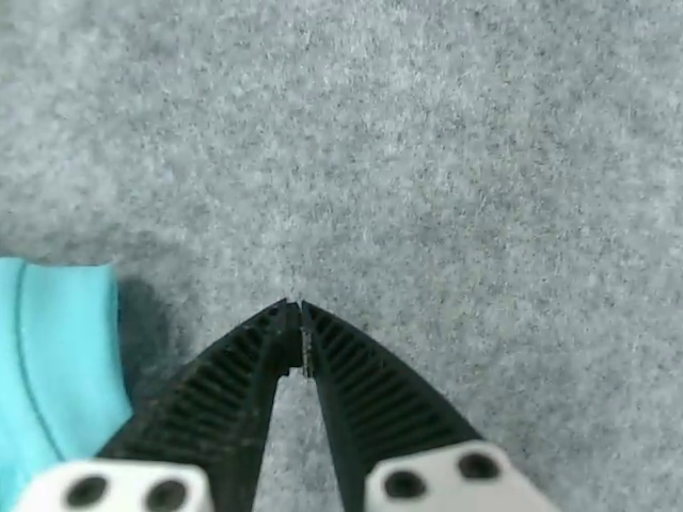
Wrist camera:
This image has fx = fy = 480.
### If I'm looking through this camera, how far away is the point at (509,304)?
15.8 cm or so.

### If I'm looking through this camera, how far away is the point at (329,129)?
14.4 cm or so.

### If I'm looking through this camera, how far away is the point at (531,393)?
16.2 cm or so.

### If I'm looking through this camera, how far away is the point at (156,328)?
13.6 cm or so.

